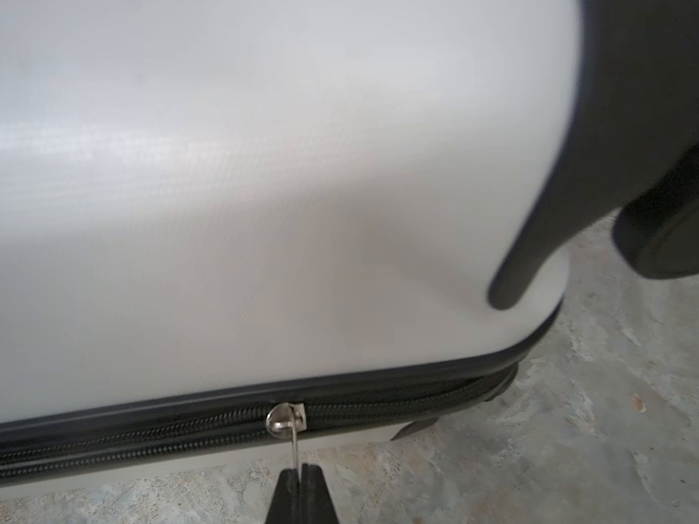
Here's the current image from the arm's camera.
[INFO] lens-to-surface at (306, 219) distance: 6.3 centimeters
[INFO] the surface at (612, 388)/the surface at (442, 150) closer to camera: the surface at (442, 150)
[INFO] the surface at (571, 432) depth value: 22.9 centimeters
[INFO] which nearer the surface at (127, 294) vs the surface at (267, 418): the surface at (127, 294)
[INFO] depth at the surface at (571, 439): 22.6 centimeters
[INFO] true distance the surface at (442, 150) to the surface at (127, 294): 6.6 centimeters
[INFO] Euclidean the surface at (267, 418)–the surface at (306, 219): 6.9 centimeters
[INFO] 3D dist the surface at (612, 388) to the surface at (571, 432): 4.8 centimeters
